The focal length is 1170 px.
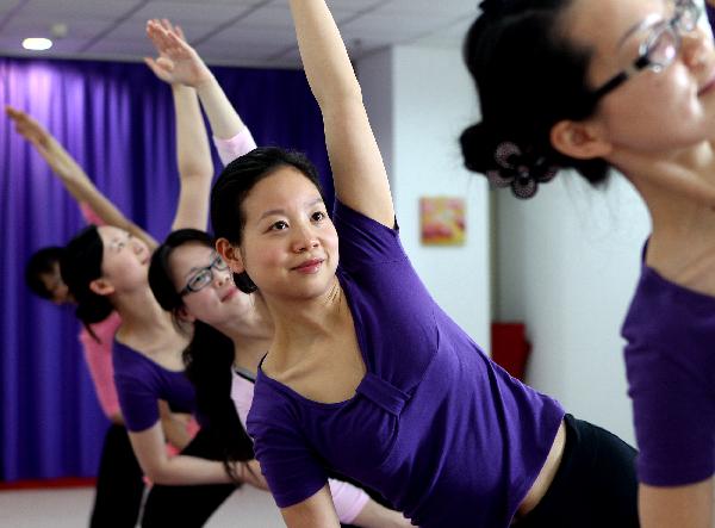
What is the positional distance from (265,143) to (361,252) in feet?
20.4

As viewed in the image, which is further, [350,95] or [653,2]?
[350,95]

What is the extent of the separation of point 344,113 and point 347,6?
4660mm

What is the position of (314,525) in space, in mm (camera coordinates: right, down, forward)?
(-74, 441, 1983)

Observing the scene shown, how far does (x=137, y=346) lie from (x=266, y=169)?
189cm

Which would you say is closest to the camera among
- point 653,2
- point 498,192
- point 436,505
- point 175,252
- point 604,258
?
point 653,2

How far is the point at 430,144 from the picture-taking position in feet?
25.0

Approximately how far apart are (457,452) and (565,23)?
0.86 meters

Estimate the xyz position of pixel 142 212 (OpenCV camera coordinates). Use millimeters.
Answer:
(-1450, -345, 7910)

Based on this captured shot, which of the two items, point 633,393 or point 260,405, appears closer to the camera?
point 633,393

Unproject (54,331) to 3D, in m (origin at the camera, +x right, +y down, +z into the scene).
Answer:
(-1.98, 0.44, 7.68)

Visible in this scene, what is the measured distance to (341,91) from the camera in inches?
72.6

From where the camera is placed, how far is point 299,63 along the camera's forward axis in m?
8.31

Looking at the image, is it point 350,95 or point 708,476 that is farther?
point 350,95

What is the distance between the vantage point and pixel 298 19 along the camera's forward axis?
69.1 inches

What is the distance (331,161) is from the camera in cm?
189

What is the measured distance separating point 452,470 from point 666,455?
0.69 metres

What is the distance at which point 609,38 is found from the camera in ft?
3.70

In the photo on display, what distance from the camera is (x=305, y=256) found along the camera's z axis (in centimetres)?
192

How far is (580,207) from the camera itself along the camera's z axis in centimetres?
632

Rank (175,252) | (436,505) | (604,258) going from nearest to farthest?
(436,505), (175,252), (604,258)

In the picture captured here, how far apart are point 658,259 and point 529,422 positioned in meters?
0.75

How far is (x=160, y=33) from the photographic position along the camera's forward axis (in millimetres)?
2793
